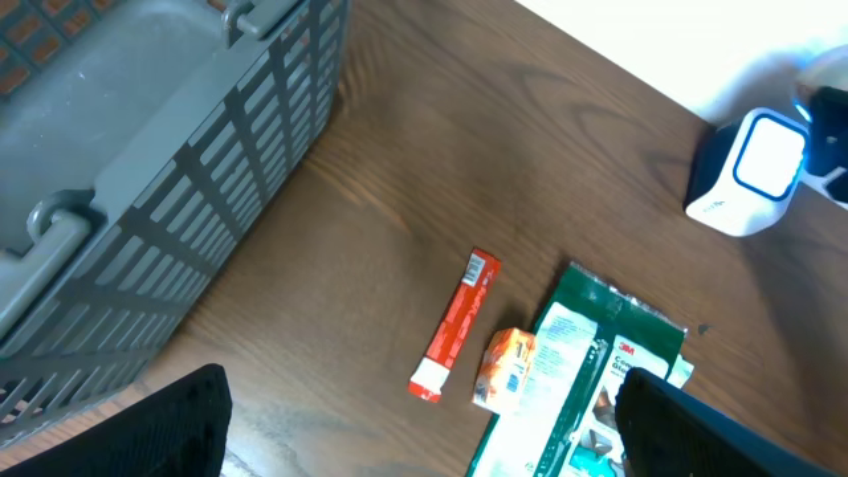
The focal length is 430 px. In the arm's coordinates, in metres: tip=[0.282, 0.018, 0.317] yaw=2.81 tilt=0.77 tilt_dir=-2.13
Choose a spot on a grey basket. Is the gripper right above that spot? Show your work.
Grey basket: pixel (142, 217)
Spot straight below the gripper: (350, 370)
Gap right in the image: about -0.112 m
Gap up in the image: about 0.070 m
Image right, in the arm's axes = (cos(yaw), sin(yaw)) = (cos(2.81), sin(2.81)) = (-0.946, 0.326)
Image up, in the arm's axes = (-sin(yaw), cos(yaw)) = (-0.326, -0.946)
Move = gap right * image right + gap up * image up = -0.112 * (-0.946, 0.326) + 0.070 * (-0.326, -0.946) = (0.083, -0.103) m
New position = tip + move = (0.282, 0.018) + (0.083, -0.103) = (0.365, -0.085) m
Distance to move = sqrt(0.083^2 + (-0.103)^2) = 0.132 m
Lined up (within 0.02 m)? 0.132 >= 0.02, so no
